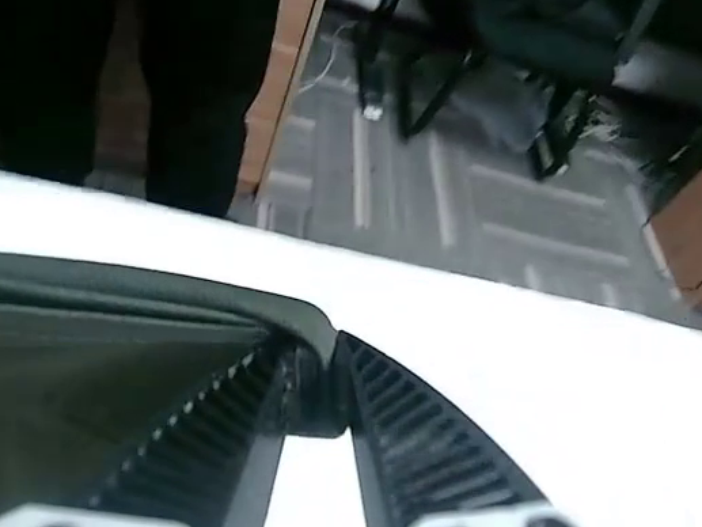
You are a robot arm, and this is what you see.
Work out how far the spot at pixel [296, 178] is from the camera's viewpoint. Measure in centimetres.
I'd estimate 143.4 centimetres.
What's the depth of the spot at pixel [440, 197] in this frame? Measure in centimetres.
Around 154.0 centimetres.
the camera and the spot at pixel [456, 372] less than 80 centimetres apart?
yes
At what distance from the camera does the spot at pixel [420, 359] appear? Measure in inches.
About 15.8 inches from the camera.
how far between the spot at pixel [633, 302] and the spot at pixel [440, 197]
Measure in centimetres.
53.7 centimetres or so.
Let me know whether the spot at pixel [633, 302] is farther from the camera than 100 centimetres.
yes
